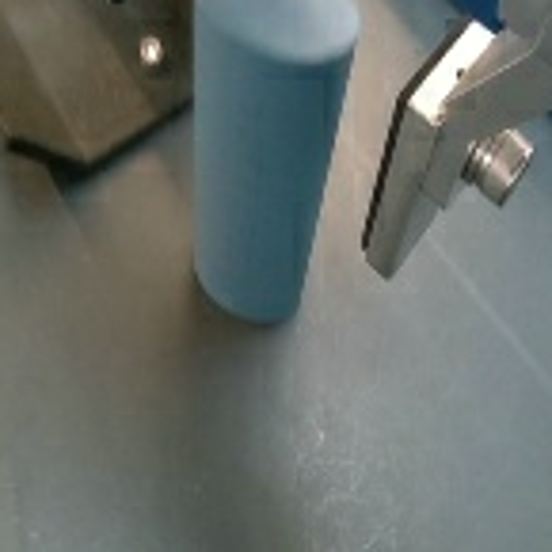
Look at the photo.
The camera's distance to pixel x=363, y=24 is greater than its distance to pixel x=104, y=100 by 4.4cm.
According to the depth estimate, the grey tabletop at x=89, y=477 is 19.3cm from the camera.
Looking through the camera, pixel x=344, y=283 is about 23.2cm away.
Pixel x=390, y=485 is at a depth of 20.4cm.
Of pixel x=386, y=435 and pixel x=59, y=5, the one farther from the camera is pixel x=59, y=5.
